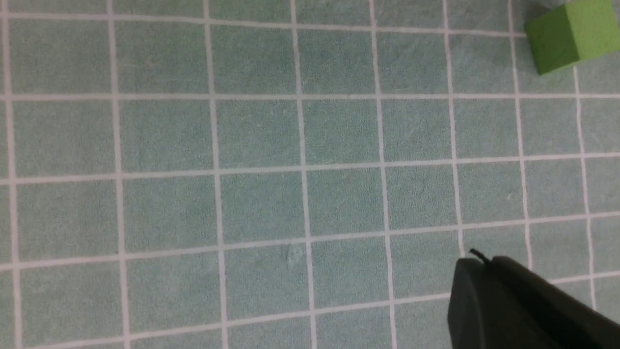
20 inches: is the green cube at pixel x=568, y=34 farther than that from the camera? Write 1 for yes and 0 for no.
0

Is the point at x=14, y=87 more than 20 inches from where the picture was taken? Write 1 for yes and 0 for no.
0

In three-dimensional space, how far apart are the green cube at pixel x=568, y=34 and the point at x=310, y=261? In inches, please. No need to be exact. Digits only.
8

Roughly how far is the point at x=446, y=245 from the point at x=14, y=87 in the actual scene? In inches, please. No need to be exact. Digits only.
9

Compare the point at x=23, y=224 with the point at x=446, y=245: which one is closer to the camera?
point at x=23, y=224

